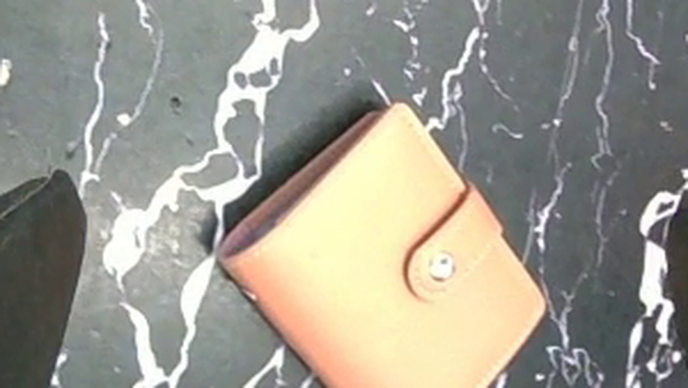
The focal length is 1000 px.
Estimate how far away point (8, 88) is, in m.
0.282
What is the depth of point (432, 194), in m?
0.332
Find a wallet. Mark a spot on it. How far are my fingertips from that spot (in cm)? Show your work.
Where the fingertips would meet: at (365, 190), depth ≈ 14.9 cm
Wallet: at (381, 274), depth ≈ 32.4 cm
Forward = object depth − fingertip depth = 32.4 − 14.9 = 17.5 cm
Right of the fingertips ≈ 0.3 cm
Down from the fingertips ≈ 4.8 cm
Straight-line distance = √(forward² + right² + down²) = √(17.5² + 0.3² + 4.8²) = 18.1 cm
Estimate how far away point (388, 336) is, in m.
0.328
